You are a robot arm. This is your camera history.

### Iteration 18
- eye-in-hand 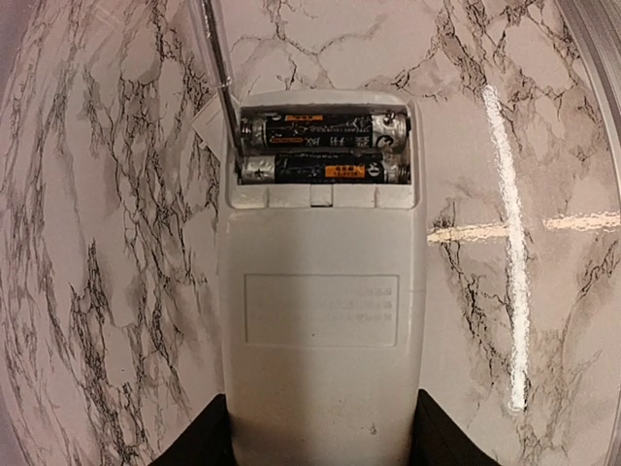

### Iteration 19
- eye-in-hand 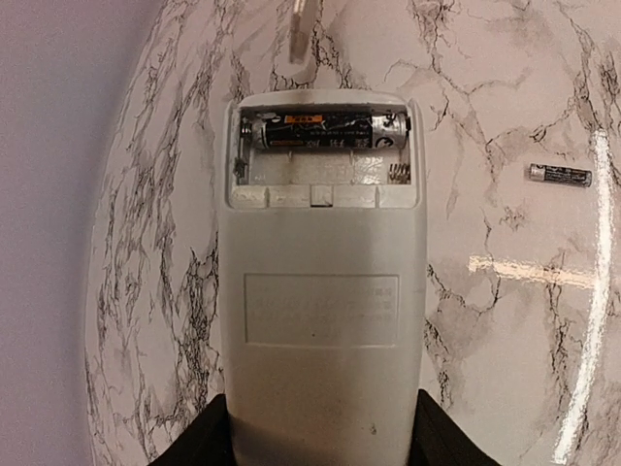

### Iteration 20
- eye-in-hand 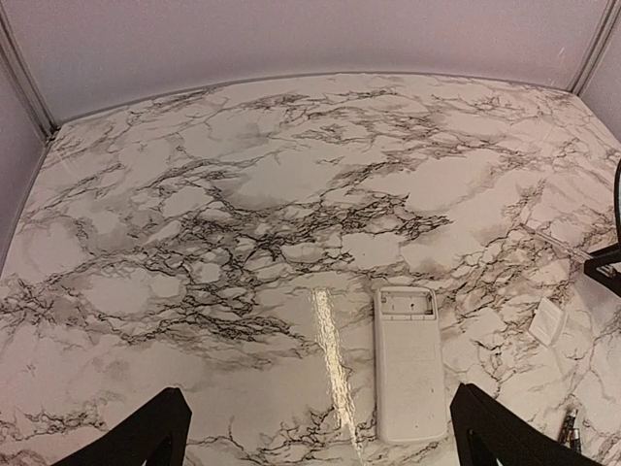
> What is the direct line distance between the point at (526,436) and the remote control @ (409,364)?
Estimated: 18.6 cm.
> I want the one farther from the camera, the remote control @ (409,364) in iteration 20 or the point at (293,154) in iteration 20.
I think the point at (293,154) in iteration 20.
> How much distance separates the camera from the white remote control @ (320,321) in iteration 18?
Approximately 7.7 cm.
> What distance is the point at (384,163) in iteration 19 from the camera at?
8.6 cm from the camera.
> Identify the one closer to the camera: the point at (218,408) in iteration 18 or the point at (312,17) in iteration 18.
Looks like the point at (218,408) in iteration 18.
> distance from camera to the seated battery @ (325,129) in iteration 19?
Looks like 8.4 cm.
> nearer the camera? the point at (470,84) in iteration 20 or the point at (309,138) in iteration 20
It's the point at (309,138) in iteration 20.
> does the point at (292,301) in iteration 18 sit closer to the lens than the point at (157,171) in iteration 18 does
Yes
